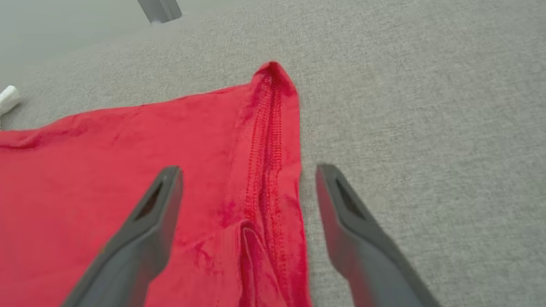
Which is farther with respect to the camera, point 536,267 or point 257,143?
point 257,143

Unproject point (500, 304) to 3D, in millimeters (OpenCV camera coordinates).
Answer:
(90, 60, 143)

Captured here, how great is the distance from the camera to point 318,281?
161 millimetres

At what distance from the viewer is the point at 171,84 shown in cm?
28.0

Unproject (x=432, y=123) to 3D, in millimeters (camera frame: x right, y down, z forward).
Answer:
(89, -17, 201)

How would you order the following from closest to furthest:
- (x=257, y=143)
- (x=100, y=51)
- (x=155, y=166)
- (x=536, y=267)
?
(x=536, y=267), (x=257, y=143), (x=155, y=166), (x=100, y=51)

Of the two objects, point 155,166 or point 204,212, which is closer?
point 204,212

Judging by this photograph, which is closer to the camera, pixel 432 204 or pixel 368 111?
pixel 432 204

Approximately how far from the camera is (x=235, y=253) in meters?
0.156

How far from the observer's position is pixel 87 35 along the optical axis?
70.2 cm

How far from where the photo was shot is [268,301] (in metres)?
0.148

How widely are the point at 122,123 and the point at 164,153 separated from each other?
0.175 ft

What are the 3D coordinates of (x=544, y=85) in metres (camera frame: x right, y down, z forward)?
(0.153, -0.039, 0.203)

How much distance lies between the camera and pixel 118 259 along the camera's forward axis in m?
0.071

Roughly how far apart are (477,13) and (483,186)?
0.494 ft

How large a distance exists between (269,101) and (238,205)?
8.0 cm

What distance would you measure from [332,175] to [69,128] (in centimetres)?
23.9

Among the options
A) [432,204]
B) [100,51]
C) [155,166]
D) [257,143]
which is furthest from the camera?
[100,51]

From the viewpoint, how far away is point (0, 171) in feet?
0.829

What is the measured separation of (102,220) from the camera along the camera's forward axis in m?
0.203

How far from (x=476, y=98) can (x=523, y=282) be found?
10.5 centimetres

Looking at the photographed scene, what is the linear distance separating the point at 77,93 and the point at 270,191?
0.242 m

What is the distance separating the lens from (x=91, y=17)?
672 millimetres
